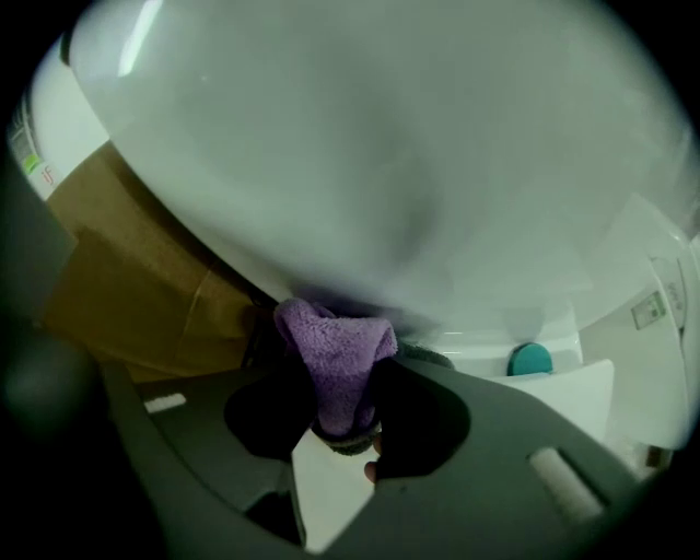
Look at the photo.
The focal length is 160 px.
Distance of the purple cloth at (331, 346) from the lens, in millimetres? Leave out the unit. 76
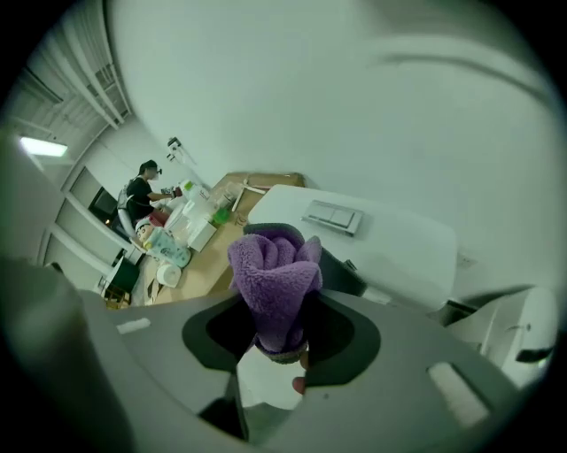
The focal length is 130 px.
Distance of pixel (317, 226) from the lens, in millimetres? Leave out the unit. 199
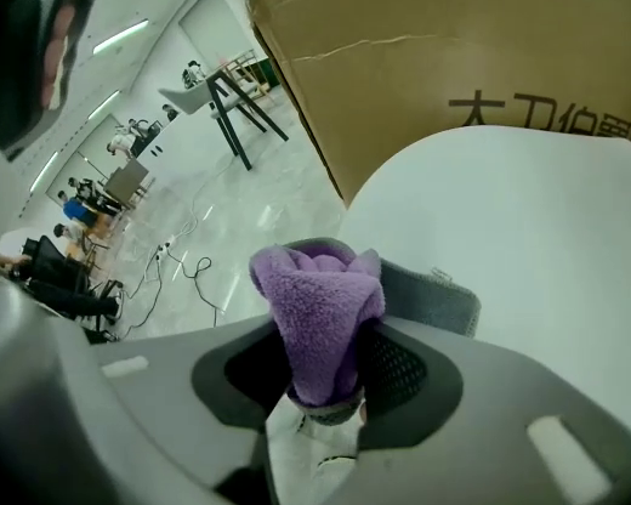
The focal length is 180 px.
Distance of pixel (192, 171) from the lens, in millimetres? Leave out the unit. 1675
